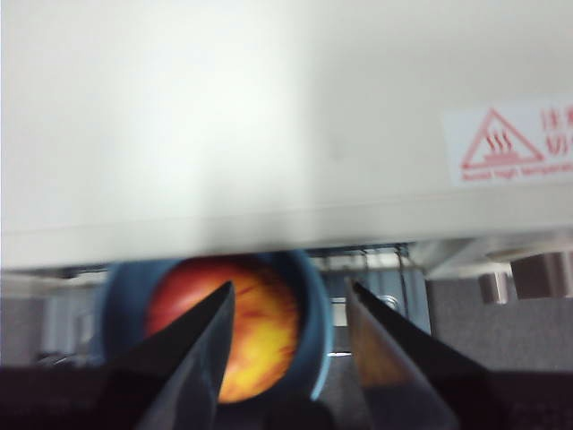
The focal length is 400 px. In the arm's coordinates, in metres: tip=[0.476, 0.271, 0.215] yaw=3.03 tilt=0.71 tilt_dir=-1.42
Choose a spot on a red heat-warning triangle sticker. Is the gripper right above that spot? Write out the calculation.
Red heat-warning triangle sticker: pixel (507, 141)
Where the gripper would land: (319, 307)
Error right in the image ≈ 0.064 m
Error up in the image ≈ 0.037 m
Image right, in the arm's axes = (cos(yaw), sin(yaw)) = (cos(3.03), sin(3.03)) = (-0.994, 0.111)
Image up, in the arm's axes = (-sin(yaw), cos(yaw)) = (-0.111, -0.994)
Move = error right * image right + error up * image up = 0.064 * (-0.994, 0.111) + 0.037 * (-0.111, -0.994) = (-0.068, -0.030) m
Goal = tip + move = (0.476, 0.271) + (-0.068, -0.030) = (0.408, 0.241) m
Distance to move = sqrt((-0.068)^2 + (-0.030)^2) = 0.074 m
Lined up (within 0.02 m)? 0.074 >= 0.02, so no
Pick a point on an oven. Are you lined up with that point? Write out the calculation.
Oven: pixel (224, 116)
Where the gripper would land: (319, 307)
Error right in the image ≈ -0.018 m
Error up in the image ≈ 0.052 m
Image right, in the arm's axes = (cos(yaw), sin(yaw)) = (cos(3.03), sin(3.03)) = (-0.994, 0.111)
Image up, in the arm's axes = (-sin(yaw), cos(yaw)) = (-0.111, -0.994)
Move = error right * image right + error up * image up = -0.018 * (-0.994, 0.111) + 0.052 * (-0.111, -0.994) = (0.012, -0.054) m
Goal = tip + move = (0.476, 0.271) + (0.012, -0.054) = (0.488, 0.217) m
Distance to move = sqrt(0.012^2 + (-0.054)^2) = 0.055 m
Lined up (within 0.02 m)? 0.055 >= 0.02, so no
